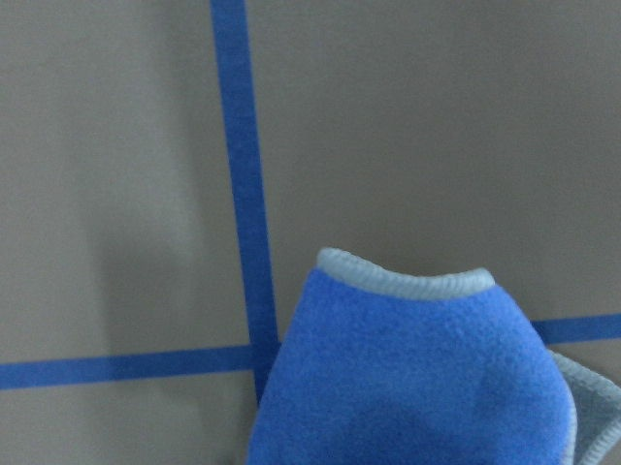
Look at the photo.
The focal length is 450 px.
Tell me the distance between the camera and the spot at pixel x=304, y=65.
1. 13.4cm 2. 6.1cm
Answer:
1
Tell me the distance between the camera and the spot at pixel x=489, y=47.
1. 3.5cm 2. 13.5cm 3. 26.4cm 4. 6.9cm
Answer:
2
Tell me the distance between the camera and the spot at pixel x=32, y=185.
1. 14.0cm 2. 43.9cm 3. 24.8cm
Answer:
1
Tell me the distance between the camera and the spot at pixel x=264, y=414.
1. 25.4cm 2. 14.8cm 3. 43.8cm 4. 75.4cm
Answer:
2
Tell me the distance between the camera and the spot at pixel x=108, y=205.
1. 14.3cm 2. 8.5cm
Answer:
1
